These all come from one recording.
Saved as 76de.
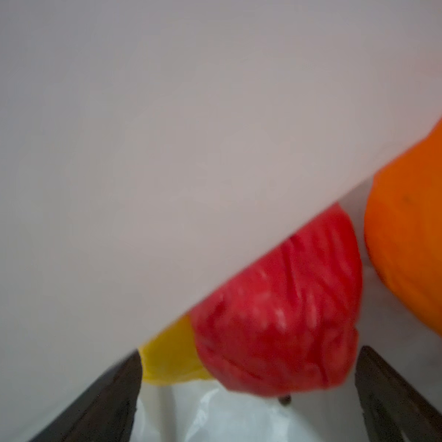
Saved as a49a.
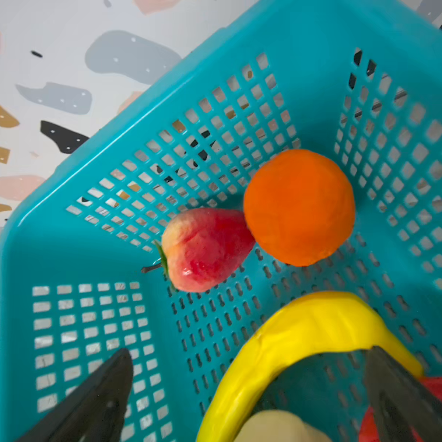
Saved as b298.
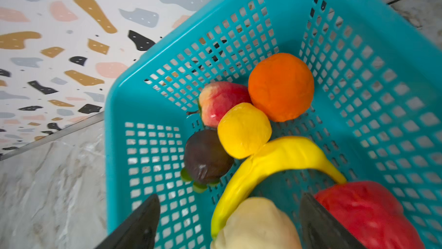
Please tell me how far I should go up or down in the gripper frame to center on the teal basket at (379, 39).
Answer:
up by 3.0 inches
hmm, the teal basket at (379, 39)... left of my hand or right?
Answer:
right
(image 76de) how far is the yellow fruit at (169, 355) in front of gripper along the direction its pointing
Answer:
around 0.5 inches
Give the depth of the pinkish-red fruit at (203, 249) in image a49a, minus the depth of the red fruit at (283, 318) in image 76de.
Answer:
4.1 inches
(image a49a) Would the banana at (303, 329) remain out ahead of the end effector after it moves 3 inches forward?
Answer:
no
